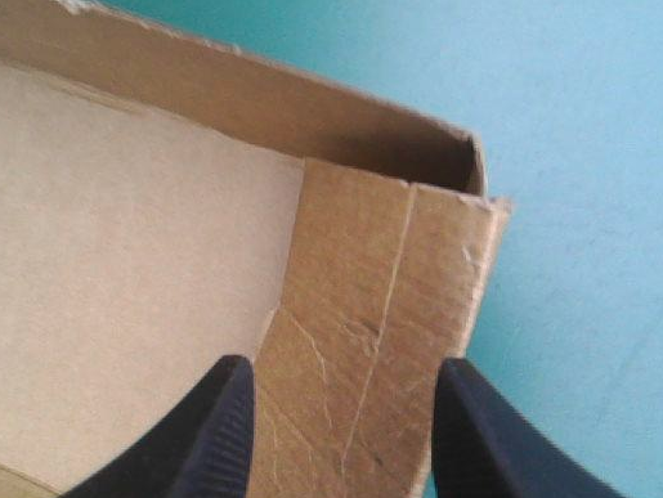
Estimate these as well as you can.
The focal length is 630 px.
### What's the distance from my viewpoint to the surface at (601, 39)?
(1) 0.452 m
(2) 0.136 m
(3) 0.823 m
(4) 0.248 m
4

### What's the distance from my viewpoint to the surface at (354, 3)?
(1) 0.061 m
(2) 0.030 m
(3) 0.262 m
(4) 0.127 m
3

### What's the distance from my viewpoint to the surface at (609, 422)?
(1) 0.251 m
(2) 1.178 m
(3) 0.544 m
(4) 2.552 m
1

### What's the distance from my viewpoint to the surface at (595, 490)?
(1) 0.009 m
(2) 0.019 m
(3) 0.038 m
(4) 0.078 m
4

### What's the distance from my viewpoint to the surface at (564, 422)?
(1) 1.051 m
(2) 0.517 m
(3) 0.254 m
3

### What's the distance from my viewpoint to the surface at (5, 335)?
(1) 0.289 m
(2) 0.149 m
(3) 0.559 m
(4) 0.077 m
1

